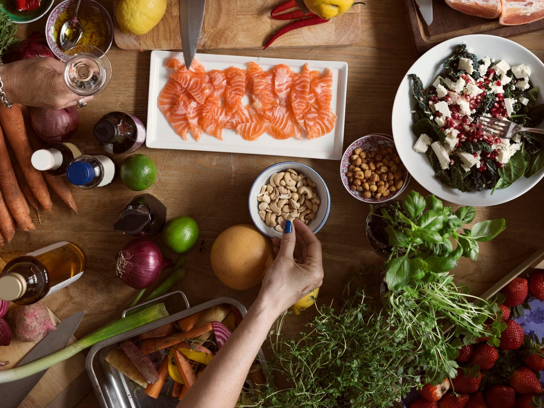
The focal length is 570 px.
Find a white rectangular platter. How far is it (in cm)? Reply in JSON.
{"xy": [230, 136], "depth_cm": 101.8}
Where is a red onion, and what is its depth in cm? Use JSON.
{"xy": [140, 263], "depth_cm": 95.9}
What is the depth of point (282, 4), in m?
0.993
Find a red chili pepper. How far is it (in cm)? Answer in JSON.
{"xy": [296, 26], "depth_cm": 98.6}
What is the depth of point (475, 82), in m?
0.956
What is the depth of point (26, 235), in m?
1.043
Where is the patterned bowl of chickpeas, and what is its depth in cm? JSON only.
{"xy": [373, 169], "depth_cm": 98.1}
